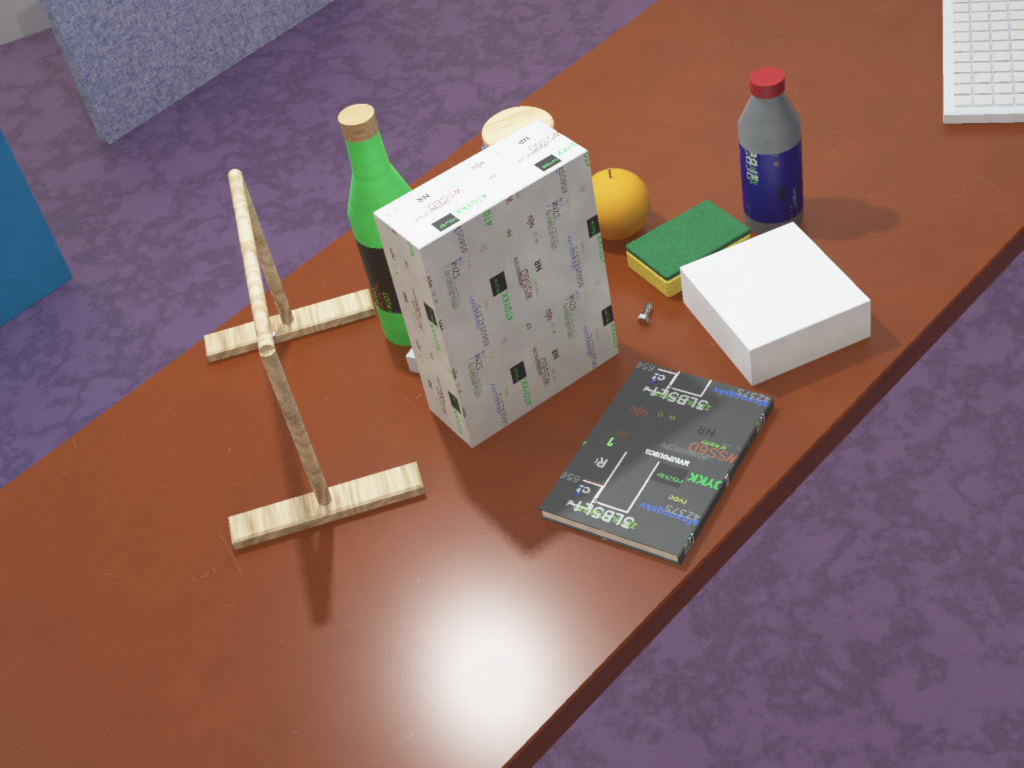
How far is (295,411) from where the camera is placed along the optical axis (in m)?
1.100

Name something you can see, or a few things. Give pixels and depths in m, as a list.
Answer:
- bottle (770, 155): 1.276 m
- box (502, 279): 1.127 m

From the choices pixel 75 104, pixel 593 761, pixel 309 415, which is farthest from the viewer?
pixel 75 104

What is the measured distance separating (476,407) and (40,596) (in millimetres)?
384

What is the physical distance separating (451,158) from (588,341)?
0.372 m

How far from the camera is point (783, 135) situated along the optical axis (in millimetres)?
1264

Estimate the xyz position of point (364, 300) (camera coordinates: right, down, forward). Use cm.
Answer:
(-13.8, -7.8, 135.1)

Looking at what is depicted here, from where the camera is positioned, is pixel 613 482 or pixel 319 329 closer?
pixel 613 482

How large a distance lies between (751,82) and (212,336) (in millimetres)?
542

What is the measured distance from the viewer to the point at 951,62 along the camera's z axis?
57.70 inches

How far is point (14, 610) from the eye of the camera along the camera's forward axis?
3.814 ft

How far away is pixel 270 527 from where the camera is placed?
1.165 meters

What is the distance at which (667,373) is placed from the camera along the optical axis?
121.7 cm

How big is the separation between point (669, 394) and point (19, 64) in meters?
2.800

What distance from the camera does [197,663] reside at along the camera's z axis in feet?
3.589

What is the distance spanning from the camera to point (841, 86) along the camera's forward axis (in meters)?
1.491

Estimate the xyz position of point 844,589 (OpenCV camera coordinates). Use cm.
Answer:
(46.8, 28.9, 203.5)

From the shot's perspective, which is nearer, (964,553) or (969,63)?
(969,63)
